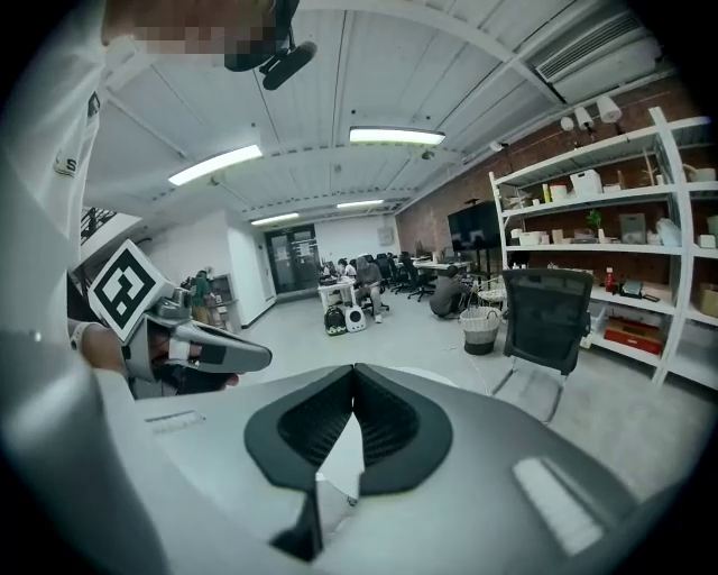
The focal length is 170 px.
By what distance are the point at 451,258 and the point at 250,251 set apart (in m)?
4.950

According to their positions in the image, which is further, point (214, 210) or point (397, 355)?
point (214, 210)

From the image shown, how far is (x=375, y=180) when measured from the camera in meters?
3.513

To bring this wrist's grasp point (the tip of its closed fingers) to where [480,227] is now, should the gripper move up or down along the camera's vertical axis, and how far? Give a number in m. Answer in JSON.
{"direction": "up", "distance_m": 0.881}

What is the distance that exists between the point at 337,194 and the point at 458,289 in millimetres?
3551

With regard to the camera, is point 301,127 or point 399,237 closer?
point 301,127

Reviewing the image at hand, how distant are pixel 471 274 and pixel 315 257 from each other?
405.0 centimetres

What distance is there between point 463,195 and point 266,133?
11.188 ft

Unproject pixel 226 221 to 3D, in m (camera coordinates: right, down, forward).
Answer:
(-2.890, -1.332, 3.120)

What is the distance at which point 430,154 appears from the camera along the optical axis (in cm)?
195.8

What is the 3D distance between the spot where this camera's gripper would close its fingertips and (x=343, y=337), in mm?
2502

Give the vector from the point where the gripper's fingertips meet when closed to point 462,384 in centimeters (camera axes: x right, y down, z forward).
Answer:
(88.4, 79.3, 102.7)

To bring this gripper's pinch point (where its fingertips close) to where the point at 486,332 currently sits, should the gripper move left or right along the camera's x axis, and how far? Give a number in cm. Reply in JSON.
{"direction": "right", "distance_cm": 125.4}

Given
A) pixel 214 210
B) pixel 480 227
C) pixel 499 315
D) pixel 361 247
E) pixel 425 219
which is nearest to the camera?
pixel 499 315

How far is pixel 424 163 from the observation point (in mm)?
2851

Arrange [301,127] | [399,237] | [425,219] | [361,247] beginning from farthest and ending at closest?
[399,237]
[361,247]
[425,219]
[301,127]

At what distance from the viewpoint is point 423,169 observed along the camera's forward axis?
10.171 ft

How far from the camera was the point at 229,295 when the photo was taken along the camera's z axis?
3.204 meters

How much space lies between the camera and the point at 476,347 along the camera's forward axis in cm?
141.9

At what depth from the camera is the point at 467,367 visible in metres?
1.303

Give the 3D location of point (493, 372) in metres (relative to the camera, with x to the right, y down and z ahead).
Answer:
(1.192, 0.788, 1.134)

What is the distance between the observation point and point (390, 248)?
5.117m

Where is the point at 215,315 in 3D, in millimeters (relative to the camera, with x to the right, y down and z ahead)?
(-3014, 719, 3010)

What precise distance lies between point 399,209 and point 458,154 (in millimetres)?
2593

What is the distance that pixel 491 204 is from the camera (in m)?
1.870

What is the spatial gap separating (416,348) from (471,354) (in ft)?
1.996

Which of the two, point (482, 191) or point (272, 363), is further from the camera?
point (482, 191)
